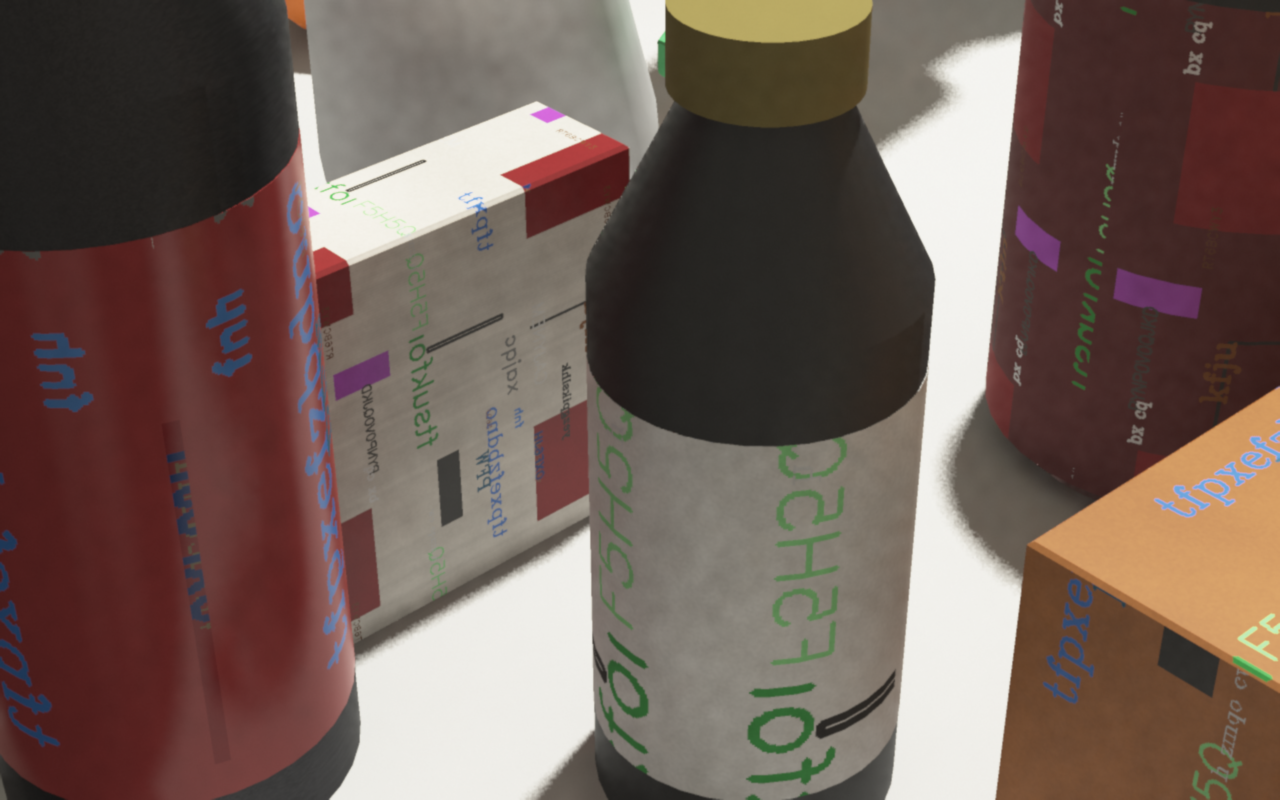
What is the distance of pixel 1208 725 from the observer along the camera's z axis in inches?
11.96

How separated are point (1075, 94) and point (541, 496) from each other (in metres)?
0.134

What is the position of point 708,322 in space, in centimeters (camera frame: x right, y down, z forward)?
(1.0, -1.1, 30.5)

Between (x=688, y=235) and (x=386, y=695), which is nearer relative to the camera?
(x=688, y=235)

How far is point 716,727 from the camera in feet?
1.130

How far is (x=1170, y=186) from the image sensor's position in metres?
0.397

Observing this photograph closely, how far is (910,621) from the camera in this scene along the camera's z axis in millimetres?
416

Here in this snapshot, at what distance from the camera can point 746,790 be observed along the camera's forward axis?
13.83 inches

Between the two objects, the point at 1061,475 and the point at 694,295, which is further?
the point at 1061,475

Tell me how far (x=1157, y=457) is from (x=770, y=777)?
12.6cm

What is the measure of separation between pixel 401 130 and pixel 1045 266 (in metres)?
0.142

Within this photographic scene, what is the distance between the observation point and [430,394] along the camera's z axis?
1.297 feet

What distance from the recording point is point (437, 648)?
409mm

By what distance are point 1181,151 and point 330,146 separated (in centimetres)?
20.2

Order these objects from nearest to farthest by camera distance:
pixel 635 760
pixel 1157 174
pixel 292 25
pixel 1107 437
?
pixel 635 760 → pixel 1157 174 → pixel 1107 437 → pixel 292 25

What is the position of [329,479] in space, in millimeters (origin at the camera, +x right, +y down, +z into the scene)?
(-52, 13, 351)

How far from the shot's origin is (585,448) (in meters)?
0.434
